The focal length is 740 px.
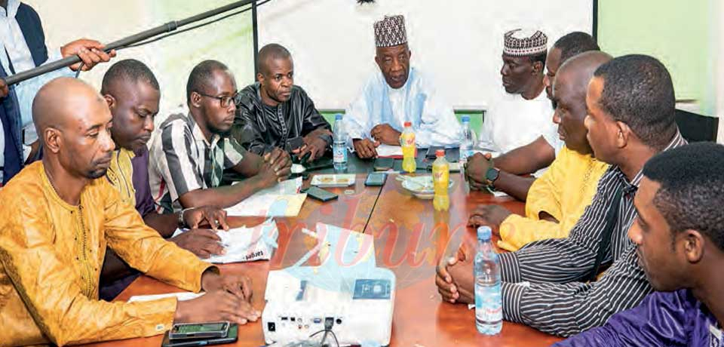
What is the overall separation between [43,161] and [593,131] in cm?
159

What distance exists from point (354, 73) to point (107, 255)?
11.2 ft

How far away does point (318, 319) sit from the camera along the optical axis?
5.93 feet

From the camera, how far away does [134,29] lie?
5.30m

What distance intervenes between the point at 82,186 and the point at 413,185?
1.52m

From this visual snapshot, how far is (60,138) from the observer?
2.14 meters

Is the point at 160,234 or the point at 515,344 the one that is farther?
the point at 160,234

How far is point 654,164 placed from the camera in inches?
61.5

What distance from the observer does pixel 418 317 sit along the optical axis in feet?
6.62

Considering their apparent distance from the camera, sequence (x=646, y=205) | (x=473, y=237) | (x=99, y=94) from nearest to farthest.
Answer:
(x=646, y=205) < (x=99, y=94) < (x=473, y=237)

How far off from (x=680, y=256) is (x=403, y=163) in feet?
7.62

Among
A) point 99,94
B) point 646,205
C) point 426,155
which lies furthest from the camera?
point 426,155

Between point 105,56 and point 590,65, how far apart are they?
6.47ft

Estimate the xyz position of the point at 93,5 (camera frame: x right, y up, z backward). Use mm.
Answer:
(-1813, 1135, -5020)

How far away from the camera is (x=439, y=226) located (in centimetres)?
284

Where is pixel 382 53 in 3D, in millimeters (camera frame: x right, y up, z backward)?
(133, 769, -4746)

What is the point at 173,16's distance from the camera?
5.55 metres

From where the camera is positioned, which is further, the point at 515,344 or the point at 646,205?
the point at 515,344

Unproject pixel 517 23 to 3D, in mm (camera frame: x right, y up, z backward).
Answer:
(1155, 1115, -5504)

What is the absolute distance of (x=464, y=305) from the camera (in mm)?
2068

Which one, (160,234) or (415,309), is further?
(160,234)

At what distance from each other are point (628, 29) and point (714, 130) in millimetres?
1675

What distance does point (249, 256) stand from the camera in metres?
2.47
